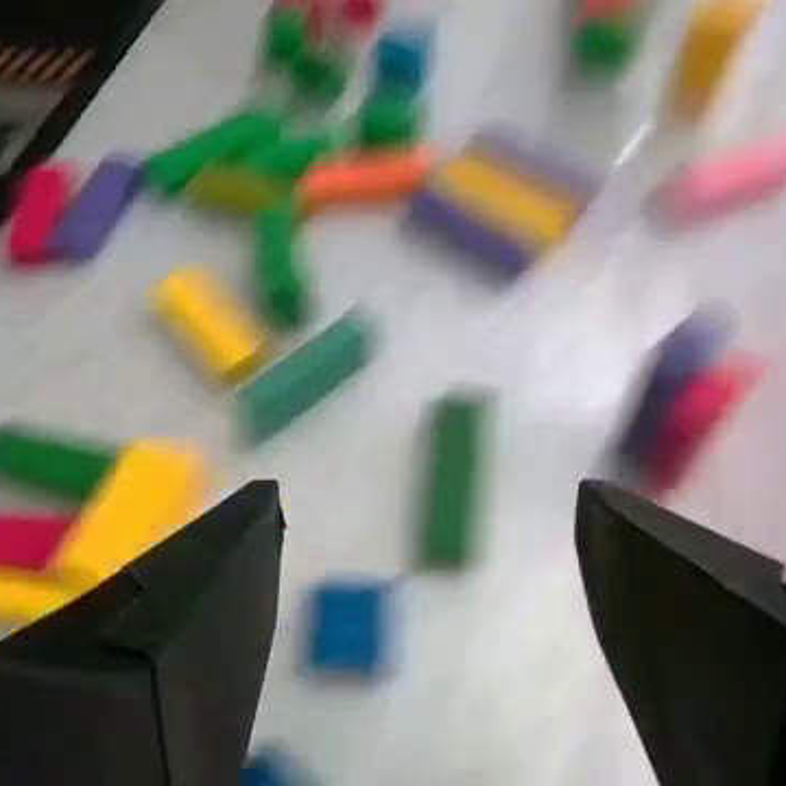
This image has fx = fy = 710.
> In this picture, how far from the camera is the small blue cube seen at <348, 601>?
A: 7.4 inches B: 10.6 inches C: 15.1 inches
B
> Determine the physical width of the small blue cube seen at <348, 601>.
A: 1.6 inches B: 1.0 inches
B
